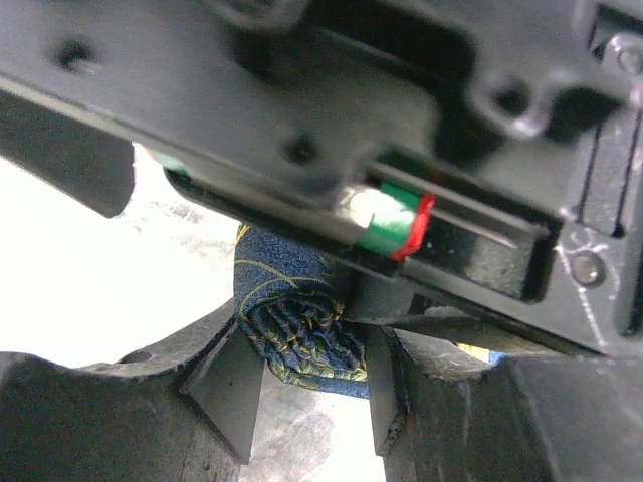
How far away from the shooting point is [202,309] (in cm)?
14.6

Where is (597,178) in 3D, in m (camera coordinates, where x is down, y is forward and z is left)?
(-0.008, 0.050, -0.034)

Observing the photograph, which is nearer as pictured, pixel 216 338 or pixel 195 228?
pixel 216 338

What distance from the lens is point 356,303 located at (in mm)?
100

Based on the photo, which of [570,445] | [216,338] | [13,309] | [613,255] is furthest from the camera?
[13,309]

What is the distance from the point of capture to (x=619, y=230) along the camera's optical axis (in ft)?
0.166

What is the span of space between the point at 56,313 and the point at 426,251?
131mm

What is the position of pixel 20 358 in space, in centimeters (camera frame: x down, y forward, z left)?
(1.0, 3.4, 2.7)

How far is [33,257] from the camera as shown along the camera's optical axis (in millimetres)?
132

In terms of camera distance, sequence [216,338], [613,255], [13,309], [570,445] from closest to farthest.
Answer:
1. [570,445]
2. [613,255]
3. [216,338]
4. [13,309]

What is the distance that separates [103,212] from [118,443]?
0.102 meters

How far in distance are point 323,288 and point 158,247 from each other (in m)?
0.078

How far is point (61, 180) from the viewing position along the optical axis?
3.70 inches

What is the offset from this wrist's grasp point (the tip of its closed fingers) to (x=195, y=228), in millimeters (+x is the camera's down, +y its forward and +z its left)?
(-23, 4, 47)

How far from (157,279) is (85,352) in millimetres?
32

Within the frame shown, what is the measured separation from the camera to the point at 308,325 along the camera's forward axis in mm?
97

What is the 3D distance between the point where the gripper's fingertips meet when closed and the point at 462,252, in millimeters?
102

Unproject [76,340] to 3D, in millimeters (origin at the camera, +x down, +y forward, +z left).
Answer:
(34, 130, 84)

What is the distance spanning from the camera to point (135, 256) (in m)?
0.143

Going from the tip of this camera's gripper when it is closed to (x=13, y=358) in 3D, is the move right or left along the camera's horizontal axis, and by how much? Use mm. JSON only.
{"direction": "left", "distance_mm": 22}

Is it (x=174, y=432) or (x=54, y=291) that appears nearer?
(x=174, y=432)

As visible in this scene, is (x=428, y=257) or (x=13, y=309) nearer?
(x=428, y=257)

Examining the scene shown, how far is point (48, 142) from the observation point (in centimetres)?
8.6

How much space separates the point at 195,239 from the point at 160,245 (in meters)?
0.013

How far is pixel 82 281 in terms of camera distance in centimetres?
13.5

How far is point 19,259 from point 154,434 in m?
0.133
